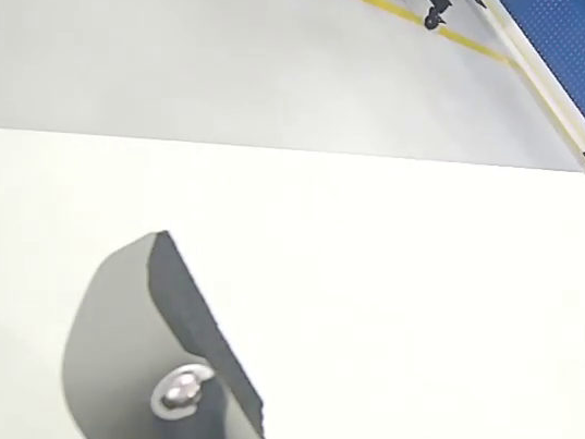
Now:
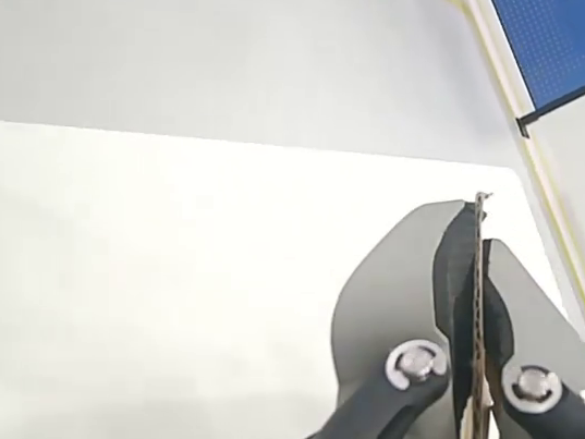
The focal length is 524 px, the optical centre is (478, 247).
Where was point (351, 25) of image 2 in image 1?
[410, 98]
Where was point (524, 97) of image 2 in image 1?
out of view
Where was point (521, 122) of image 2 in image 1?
out of view
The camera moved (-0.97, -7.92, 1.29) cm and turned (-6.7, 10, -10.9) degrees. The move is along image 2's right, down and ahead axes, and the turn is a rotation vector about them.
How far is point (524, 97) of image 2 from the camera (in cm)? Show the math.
In image 1: out of view, so can't triangulate
Depth ≈ 350.8 cm
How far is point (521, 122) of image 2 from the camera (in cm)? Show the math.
In image 1: out of view, so can't triangulate
Depth ≈ 348.0 cm
